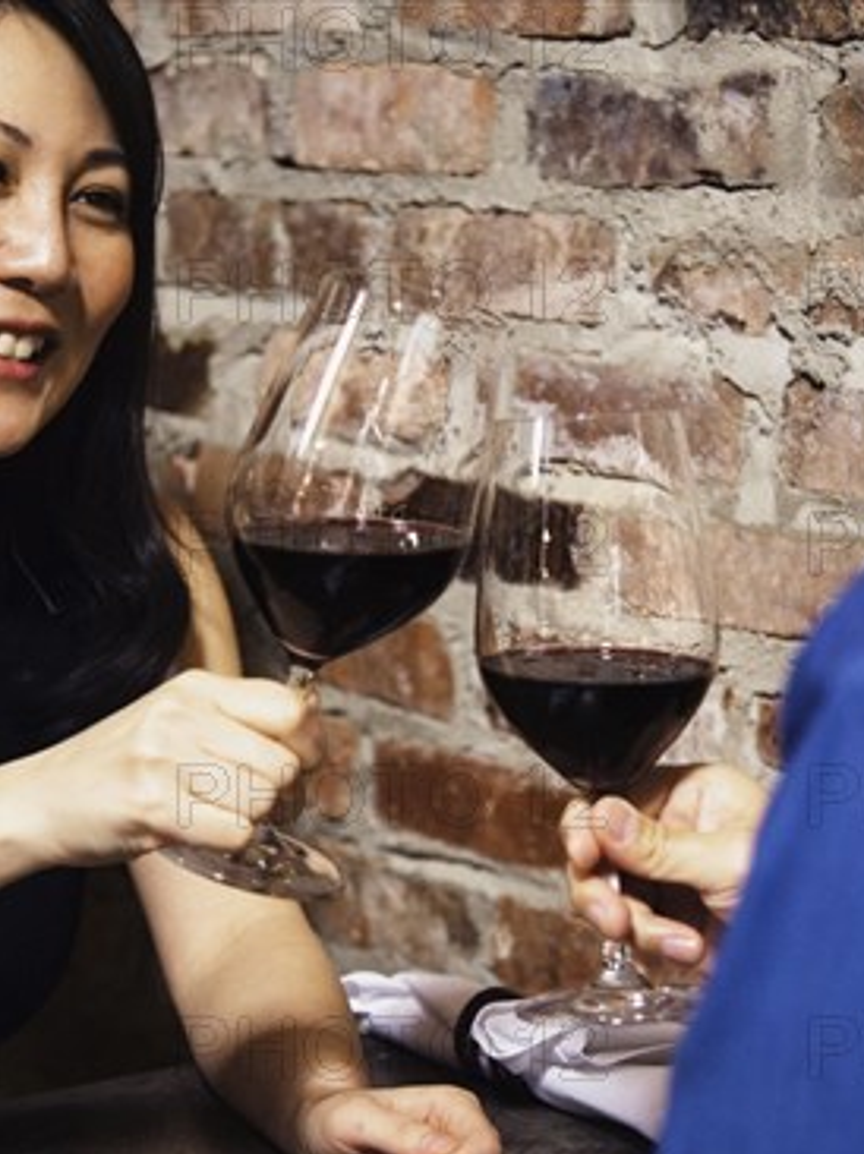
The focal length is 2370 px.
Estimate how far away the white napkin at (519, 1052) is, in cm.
119.4
